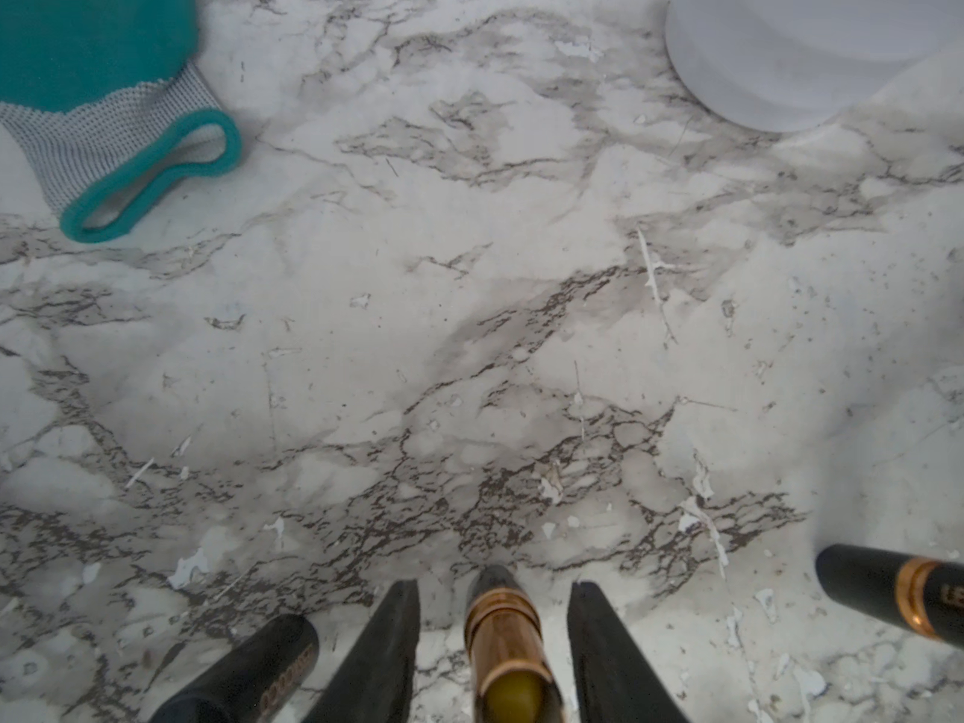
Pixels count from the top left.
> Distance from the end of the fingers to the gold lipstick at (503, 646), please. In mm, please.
It's 15 millimeters.
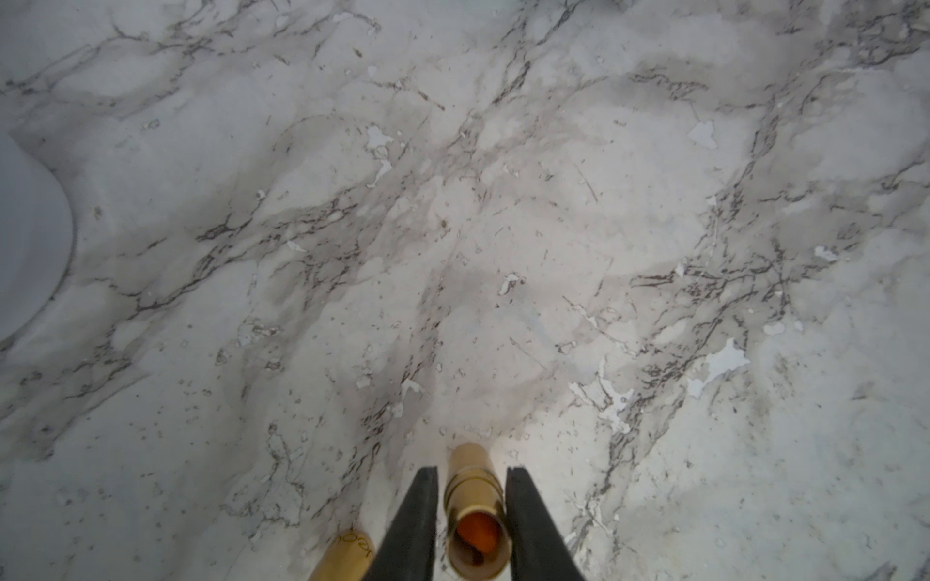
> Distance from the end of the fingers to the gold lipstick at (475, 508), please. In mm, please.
It's 17 millimeters.
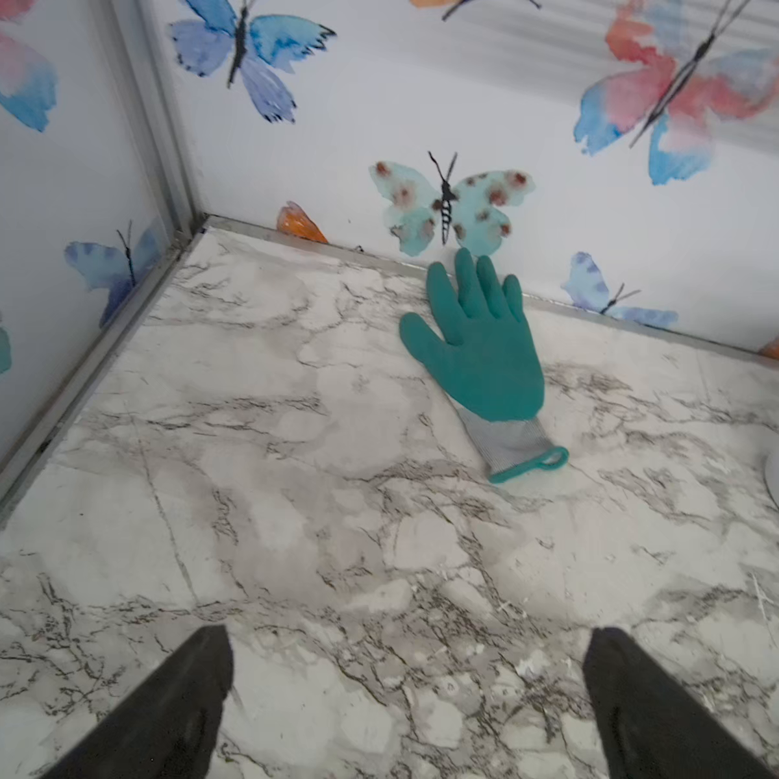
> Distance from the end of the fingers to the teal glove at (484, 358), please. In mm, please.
It's 305 millimeters.
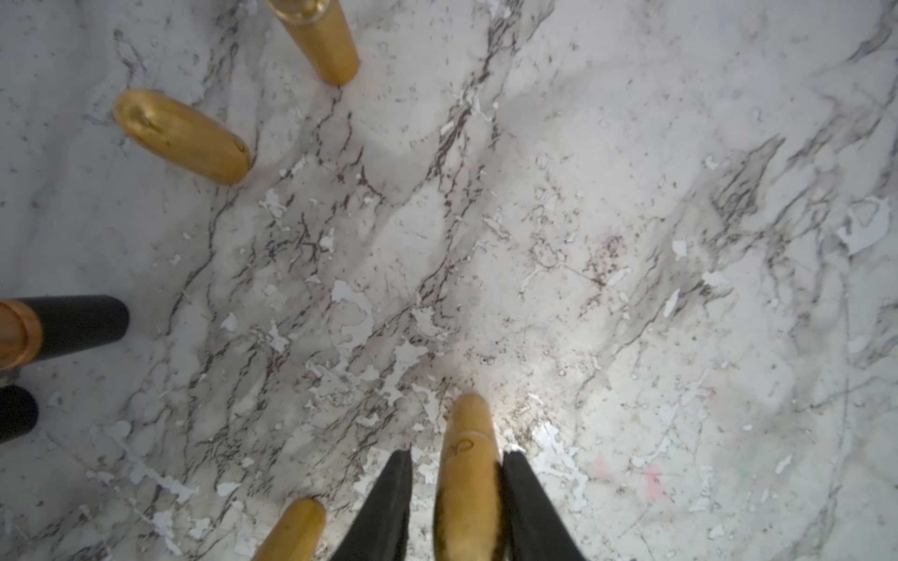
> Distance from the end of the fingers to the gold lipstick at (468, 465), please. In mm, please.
It's 12 millimeters.
